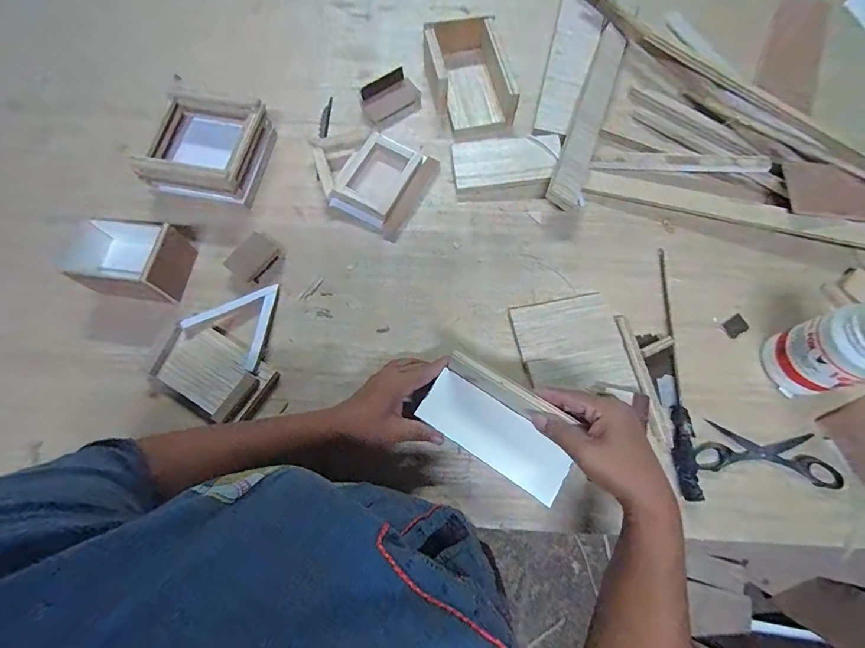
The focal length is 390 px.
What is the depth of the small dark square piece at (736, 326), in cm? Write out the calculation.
Opposite edges: (725, 333), (745, 319)
Real size ≈ 3.1 cm
Size in pixels = √((745 - 725)² + (333 - 319)²) = 24 px
Distance from the camera = focal length · real size / size in pixels = 390 · 3.1 / 24 = 50.4 cm
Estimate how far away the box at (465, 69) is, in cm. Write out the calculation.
Opposite edges: (452, 19), (489, 135)
Real size ≈ 18.6 cm
Size in pixels = √((489 - 452)² + (135 - 19)²) = 122 px
Distance from the camera = focal length · real size / size in pixels = 390 · 18.6 / 122 = 59.5 cm
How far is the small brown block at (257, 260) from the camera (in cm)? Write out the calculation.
Opposite edges: (273, 238), (235, 276)
Real size ≈ 7.1 cm
Size in pixels = √((273 - 235)² + (276 - 238)²) = 54 px
Distance from the camera = focal length · real size / size in pixels = 390 · 7.1 / 54 = 51.3 cm
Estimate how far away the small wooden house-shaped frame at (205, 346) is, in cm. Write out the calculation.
Opposite edges: (237, 298), (236, 421)
Real size ≈ 15.2 cm
Size in pixels = √((237 - 236)² + (421 - 298)²) = 123 px
Distance from the camera = focal length · real size / size in pixels = 390 · 15.2 / 123 = 48.2 cm
